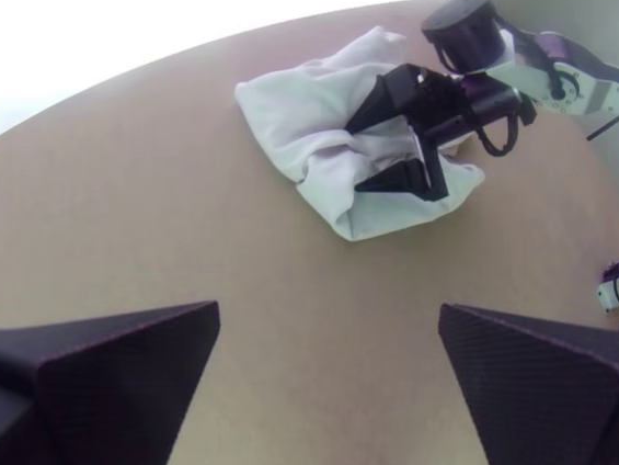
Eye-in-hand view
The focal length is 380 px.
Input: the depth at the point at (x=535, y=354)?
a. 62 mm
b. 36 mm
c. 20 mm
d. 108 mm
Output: a
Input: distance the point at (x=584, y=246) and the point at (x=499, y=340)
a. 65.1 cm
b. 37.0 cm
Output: a
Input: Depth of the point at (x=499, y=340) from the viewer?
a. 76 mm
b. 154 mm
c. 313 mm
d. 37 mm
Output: a
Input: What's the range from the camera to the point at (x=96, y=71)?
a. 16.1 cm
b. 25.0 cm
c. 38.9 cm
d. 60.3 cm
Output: d
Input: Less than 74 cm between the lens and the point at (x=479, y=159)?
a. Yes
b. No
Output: a
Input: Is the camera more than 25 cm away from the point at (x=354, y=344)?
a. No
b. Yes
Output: b
